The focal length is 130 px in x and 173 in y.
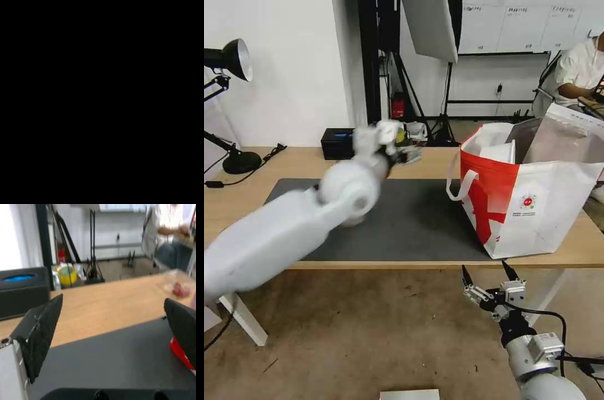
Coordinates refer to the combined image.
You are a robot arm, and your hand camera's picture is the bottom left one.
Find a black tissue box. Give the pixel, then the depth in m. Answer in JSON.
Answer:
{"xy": [14, 292], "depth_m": 0.445}

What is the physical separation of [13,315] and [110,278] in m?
2.12

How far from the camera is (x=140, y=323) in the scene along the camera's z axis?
0.49m

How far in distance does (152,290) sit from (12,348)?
26.27 inches

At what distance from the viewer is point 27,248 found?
2.239 feet

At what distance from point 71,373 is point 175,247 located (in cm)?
184.4

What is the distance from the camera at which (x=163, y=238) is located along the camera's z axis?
6.006ft

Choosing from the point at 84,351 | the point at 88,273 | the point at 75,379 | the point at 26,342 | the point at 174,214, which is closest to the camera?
the point at 26,342

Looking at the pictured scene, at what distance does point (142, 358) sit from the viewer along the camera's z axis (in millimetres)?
388

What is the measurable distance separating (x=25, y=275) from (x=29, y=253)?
10.30 inches

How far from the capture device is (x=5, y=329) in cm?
45.0

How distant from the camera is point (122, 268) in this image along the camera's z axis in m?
2.82

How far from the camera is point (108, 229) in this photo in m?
2.78

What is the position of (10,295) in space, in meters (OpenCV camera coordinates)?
(-0.286, -0.017, 0.444)

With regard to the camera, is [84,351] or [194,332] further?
[84,351]

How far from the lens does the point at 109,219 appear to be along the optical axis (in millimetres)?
2701

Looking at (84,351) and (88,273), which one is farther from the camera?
(88,273)

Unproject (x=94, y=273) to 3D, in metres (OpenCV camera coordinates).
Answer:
(-0.059, -0.372, 2.311)
